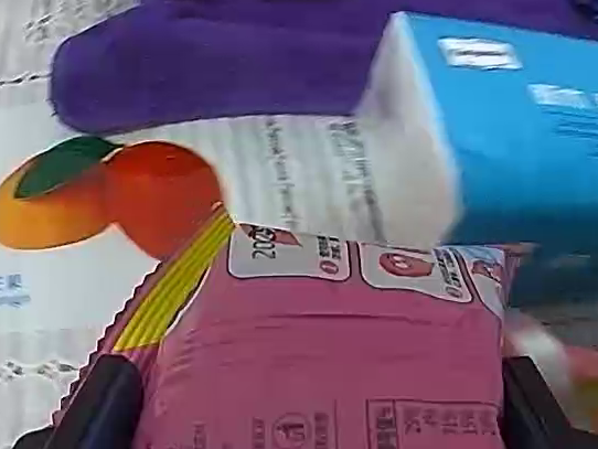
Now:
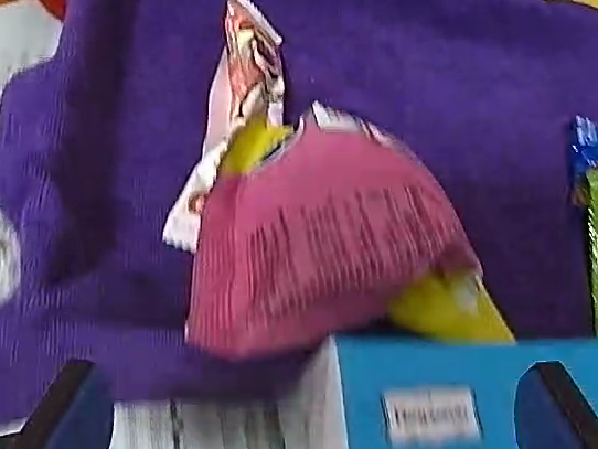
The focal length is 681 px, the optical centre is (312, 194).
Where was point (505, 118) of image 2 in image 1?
out of view
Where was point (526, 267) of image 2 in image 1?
hidden
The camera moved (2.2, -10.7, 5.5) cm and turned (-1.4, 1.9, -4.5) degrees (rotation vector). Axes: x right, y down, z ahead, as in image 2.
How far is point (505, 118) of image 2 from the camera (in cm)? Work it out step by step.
In image 1: out of view, so can't triangulate
Depth by eye ≈ 33.1 cm
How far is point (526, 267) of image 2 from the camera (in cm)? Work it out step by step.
In image 1: hidden, so can't triangulate
Depth by eye ≈ 28.1 cm
